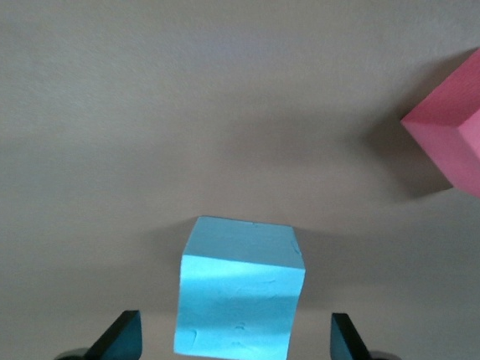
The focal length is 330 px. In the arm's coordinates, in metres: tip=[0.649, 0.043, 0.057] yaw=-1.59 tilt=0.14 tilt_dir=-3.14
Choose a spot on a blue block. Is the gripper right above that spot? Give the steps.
Blue block: at (242, 270)
Where the gripper would land: (239, 315)
Error right in the image: about 0.003 m
Error up in the image: about 0.026 m
Image right, in the arm's axes = (cos(yaw), sin(yaw)) = (cos(-1.59), sin(-1.59)) = (-0.019, -1.000)
Image up, in the arm's axes = (-sin(yaw), cos(yaw)) = (1.000, -0.019)
Move = error right * image right + error up * image up = 0.003 * (-0.019, -1.000) + 0.026 * (1.000, -0.019) = (0.026, -0.003) m
Goal = tip + move = (0.649, 0.043) + (0.026, -0.003) = (0.675, 0.040) m
Length of the move = sqrt(0.026^2 + (-0.003)^2) = 0.026 m
Lined up (within 0.02 m)? 0.026 >= 0.02, so no
